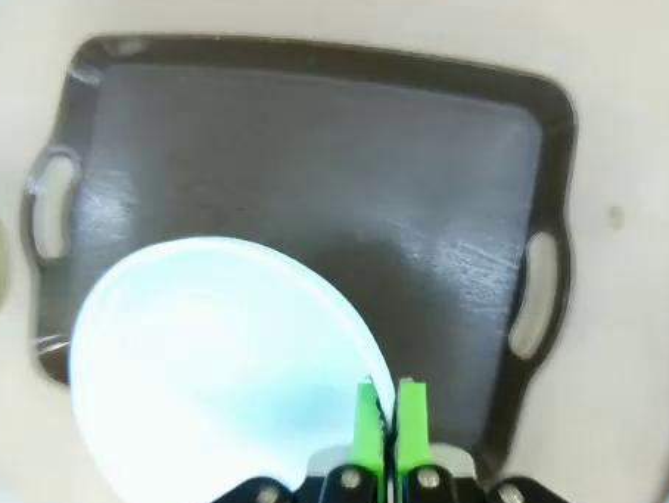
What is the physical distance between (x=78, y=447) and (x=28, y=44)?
379 millimetres

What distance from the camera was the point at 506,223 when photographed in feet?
1.143

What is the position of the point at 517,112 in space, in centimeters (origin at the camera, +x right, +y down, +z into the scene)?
(12.4, -9.6, 34.4)

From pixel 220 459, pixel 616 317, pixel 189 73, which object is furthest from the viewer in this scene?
pixel 189 73

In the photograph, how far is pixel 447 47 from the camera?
13.93 inches

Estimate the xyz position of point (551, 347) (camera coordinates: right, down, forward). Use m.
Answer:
(0.138, 0.061, 0.317)

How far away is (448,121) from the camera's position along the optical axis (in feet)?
1.162

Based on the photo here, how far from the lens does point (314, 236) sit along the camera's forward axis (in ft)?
1.232

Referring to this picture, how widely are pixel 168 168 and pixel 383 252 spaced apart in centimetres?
17.7

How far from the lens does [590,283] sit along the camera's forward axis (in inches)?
13.37

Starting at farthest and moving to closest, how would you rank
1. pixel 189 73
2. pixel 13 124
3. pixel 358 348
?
1. pixel 13 124
2. pixel 189 73
3. pixel 358 348

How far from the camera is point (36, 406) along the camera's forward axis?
0.440 metres

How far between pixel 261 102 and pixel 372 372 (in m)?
0.289

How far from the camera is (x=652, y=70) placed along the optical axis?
1.061ft

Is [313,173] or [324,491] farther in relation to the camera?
[313,173]

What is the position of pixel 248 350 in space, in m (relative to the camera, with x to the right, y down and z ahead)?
(-0.027, 0.030, 0.161)

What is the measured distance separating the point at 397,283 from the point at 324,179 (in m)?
0.088

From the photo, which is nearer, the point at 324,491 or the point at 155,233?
the point at 324,491

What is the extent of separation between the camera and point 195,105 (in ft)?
1.286

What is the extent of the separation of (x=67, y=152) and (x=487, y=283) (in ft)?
1.161

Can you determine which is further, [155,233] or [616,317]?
[155,233]

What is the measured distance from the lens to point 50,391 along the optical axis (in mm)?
435
